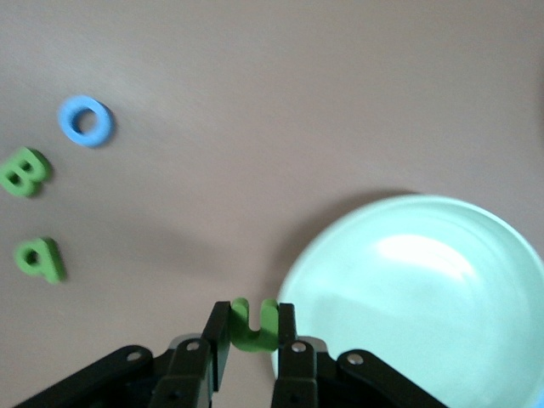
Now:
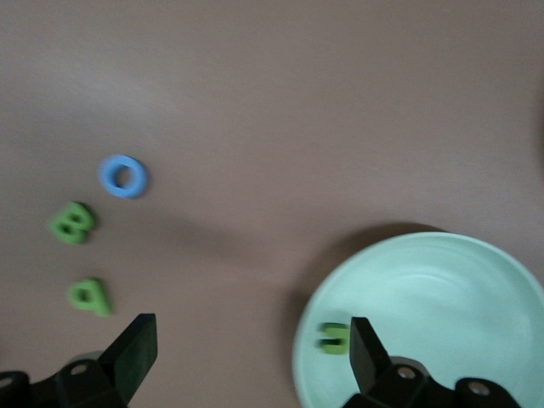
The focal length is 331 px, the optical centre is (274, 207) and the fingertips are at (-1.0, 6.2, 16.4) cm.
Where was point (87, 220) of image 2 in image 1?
[39, 170]
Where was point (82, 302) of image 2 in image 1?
[30, 265]
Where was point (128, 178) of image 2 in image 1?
[91, 124]
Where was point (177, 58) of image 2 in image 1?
out of view
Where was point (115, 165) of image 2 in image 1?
[76, 107]
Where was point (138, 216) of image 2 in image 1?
[100, 168]
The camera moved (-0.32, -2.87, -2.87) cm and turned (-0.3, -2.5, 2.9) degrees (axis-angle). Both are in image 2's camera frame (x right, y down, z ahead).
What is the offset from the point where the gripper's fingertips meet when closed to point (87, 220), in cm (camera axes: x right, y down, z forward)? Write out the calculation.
Match in image 1: (39, 170)
Lens distortion: small
With the camera's turn undone = (39, 170) rotated by (0.3, 2.5, -2.9) degrees = (58, 181)
Parallax in y = 181 - 220 = -39 px
Pixels from centre = 181 - 207 = -26 px
Depth = (focal length * move down - pixels from centre * move ahead) / parallax = (331 * (-2.87) - (-26) * (-2.87)) / (-39) = (-949.97 - 74.62) / (-39) = -1024.59 / (-39) = 26.3 cm
Right of the camera ~ -15.1 cm
Down from the camera ~ 1.0 cm
Offset = (right, down, depth) - fingertips = (-15.1, 1.0, 26.3) - (-1.0, 6.2, 16.4) = (-14.1, -5.2, 9.9) cm
Is that point where the fingertips would close? no
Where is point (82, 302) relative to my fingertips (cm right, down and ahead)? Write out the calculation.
Match in image 1: (30, 265)
Lens distortion: small
With the camera's turn undone = (30, 265) rotated by (0.3, 2.5, -2.9) degrees = (55, 273)
Parallax in y = 273 - 302 = -29 px
Pixels from centre = 273 - 207 = 66 px
Depth = (focal length * move down - pixels from centre * move ahead) / parallax = (331 * (-2.87) - 66 * (-2.87)) / (-29) = (-949.97 - (-189.42)) / (-29) = -760.55 / (-29) = 26.2 cm
Right of the camera ~ -15.4 cm
Down from the camera ~ 7.6 cm
Offset = (right, down, depth) - fingertips = (-15.4, 7.6, 26.2) - (-1.0, 6.2, 16.4) = (-14.4, 1.4, 9.8) cm
Is that point where the fingertips would close? no
